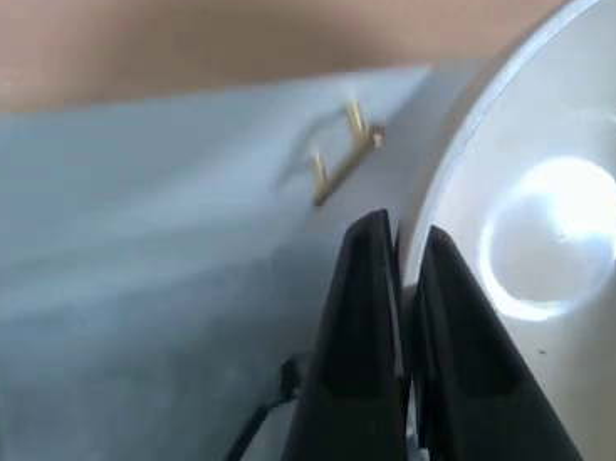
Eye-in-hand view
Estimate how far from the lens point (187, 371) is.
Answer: approximately 0.880 m
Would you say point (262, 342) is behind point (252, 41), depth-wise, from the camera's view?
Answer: yes
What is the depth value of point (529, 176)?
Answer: approximately 0.169 m
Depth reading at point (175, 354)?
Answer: approximately 0.877 m
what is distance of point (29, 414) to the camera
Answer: approximately 0.807 m
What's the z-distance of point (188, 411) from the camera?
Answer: approximately 0.870 m
